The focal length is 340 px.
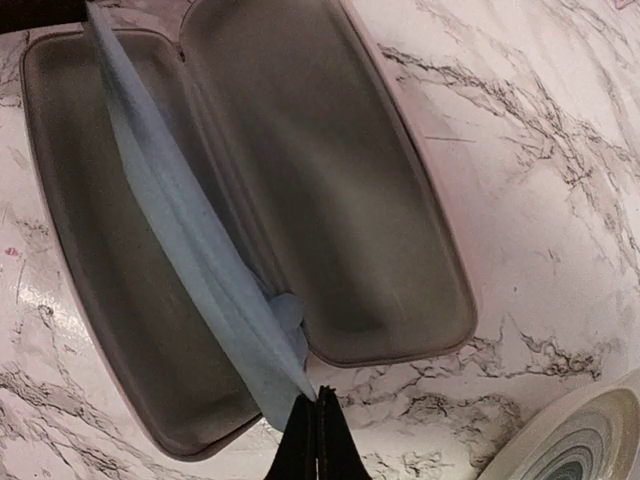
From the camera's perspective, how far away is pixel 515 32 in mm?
172

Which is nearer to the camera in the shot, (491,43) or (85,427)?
(85,427)

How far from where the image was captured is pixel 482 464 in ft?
0.506

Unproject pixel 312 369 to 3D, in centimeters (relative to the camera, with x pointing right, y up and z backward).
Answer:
(0.0, -5.7, -14.2)

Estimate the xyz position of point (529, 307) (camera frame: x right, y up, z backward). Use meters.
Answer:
(0.120, -0.038, -0.162)

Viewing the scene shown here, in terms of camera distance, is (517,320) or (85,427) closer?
(85,427)

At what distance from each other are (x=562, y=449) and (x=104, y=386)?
0.268 meters

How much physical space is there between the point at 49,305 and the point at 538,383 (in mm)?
263

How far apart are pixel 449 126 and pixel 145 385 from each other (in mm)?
176

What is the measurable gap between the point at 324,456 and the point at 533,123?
201 millimetres

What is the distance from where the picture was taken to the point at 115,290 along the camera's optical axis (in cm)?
10.5

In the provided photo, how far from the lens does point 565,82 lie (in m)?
0.177

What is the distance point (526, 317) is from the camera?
0.161 meters

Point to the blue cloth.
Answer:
(189, 240)

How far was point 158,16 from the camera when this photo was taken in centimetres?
13.8

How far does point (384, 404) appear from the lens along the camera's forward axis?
146 mm

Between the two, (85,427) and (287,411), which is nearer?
(287,411)

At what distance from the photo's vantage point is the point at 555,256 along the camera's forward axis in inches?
6.55
